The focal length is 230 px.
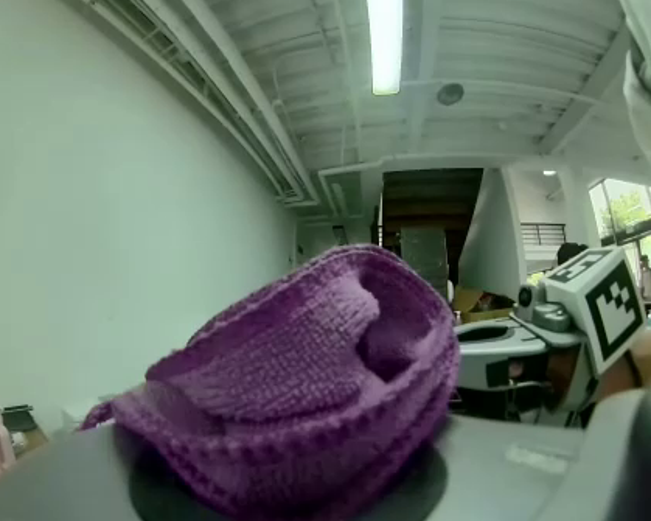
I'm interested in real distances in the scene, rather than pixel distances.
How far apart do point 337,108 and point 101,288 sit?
92.23 inches

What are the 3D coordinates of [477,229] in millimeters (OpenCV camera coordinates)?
(2233, -458, 3273)

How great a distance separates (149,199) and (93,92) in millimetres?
674

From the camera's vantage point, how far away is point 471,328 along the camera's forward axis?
0.732 feet

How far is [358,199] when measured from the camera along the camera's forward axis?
359.1 cm

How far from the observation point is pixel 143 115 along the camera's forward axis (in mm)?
1010

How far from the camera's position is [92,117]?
0.690 metres

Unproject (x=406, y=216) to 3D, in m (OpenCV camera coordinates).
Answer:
(1.187, -0.633, 3.441)

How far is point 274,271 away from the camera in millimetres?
2910

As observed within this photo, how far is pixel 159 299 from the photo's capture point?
1.132 m

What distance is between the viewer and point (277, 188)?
2872mm

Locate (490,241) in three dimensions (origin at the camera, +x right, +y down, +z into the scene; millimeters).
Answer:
(2195, -257, 2936)

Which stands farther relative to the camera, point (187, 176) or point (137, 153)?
point (187, 176)

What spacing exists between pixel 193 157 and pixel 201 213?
43.1cm

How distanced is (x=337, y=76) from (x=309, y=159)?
119.2 cm

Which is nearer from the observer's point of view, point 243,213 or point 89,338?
point 89,338

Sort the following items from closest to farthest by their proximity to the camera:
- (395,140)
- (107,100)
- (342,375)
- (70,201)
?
(342,375) < (70,201) < (107,100) < (395,140)

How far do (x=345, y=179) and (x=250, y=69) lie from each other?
5.703 feet

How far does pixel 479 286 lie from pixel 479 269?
240mm

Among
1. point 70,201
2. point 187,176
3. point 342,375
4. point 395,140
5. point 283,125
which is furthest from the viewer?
point 395,140

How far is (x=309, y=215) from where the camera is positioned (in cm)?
417.2

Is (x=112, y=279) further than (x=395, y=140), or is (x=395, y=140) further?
(x=395, y=140)

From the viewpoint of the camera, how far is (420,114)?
1.966m
